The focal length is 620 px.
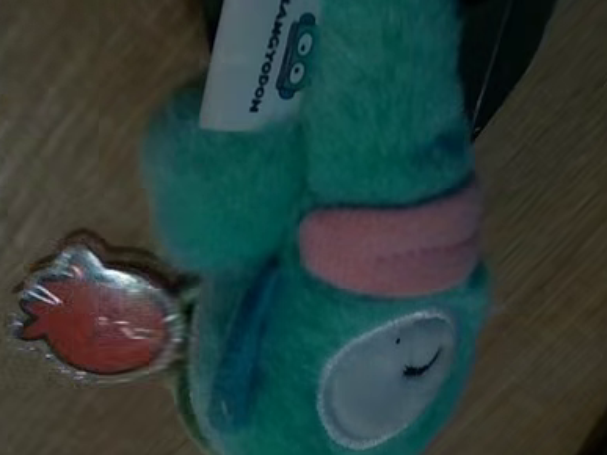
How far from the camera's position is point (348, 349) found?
0.287 ft

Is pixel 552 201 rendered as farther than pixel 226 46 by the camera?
Yes

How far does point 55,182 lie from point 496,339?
0.12 metres

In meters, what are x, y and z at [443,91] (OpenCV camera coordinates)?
(0.017, -0.016, 0.075)

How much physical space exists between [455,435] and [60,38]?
0.525 ft

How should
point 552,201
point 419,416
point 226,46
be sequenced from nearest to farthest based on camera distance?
1. point 226,46
2. point 419,416
3. point 552,201

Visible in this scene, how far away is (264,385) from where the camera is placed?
0.303 ft

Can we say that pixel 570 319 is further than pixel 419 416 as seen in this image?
Yes

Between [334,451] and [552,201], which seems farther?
[552,201]

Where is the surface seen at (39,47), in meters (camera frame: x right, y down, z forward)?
(-0.043, -0.029, 0.102)

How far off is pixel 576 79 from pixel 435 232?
79mm

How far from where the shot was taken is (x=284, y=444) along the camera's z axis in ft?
0.32

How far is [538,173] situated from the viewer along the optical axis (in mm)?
148

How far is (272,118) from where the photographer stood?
3.21 inches

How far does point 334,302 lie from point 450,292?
0.02 metres

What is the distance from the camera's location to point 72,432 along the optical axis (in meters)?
0.14

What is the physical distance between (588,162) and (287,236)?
97 mm

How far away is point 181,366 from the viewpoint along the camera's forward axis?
0.14 m

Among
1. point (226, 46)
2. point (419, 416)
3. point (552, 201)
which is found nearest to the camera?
point (226, 46)

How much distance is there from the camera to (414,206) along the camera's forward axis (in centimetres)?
8.0

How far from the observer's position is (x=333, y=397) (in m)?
0.09

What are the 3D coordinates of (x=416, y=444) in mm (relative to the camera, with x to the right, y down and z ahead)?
(21, 41, 114)
